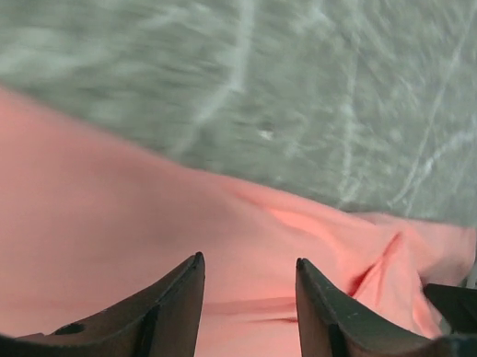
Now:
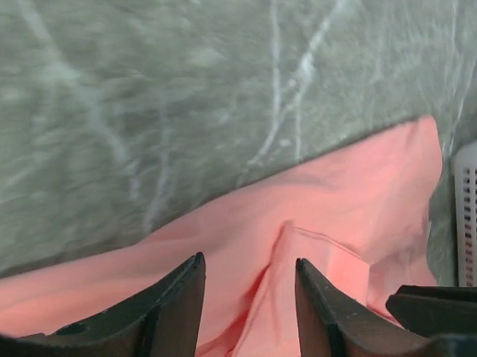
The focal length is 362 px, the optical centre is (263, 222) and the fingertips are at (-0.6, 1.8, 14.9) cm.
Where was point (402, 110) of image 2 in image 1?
[457, 218]
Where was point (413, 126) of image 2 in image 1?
[464, 230]
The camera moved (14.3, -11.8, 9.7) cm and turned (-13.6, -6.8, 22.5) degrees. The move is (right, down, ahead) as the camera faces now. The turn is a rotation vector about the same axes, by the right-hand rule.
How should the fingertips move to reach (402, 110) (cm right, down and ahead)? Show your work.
In image 1: (457, 218)
Lens distortion: small
Corrected for the turn = (457, 218) rotated by (13.6, 6.8, -22.5) degrees = (492, 34)
Parallax in x = 492 - 402 = 90 px
Pixels from centre = 492 - 263 = 229 px
Depth = (focal length × move right - pixels from centre × move ahead) / parallax = (362 × 14.3 - 229 × 9.7) / 90 = (5176.6 - 2221.3) / 90 = 2955.3 / 90 = 32.8 cm
Right of the camera = (x - centre x) × depth / focal length = (402 - 263) × 32.8 / 362 = 12.6 cm
Down from the camera = (y - centre y) × depth / focal length = (110 - 222) × 32.8 / 362 = -10.1 cm
From the fingertips = (right, down, depth) - fingertips = (12.6, -10.1, 32.8) - (-0.6, 1.8, 14.9) = (13.2, -11.9, 17.9) cm
Between the fingers? no
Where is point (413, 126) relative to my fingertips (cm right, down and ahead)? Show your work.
In image 1: (464, 230)
Lens distortion: small
Corrected for the turn = (464, 230) rotated by (13.6, 6.8, -22.5) degrees = (504, 44)
Parallax in x = 504 - 413 = 91 px
Pixels from centre = 504 - 263 = 241 px
Depth = (focal length × move right - pixels from centre × move ahead) / parallax = (362 × 14.3 - 241 × 9.7) / 91 = (5176.6 - 2337.7) / 91 = 2838.9 / 91 = 31.2 cm
Right of the camera ≈ 13.1 cm
Down from the camera ≈ -8.3 cm
From the fingertips = (right, down, depth) - fingertips = (13.1, -8.3, 31.2) - (-0.6, 1.8, 14.9) = (13.7, -10.1, 16.3) cm
Between the fingers? no
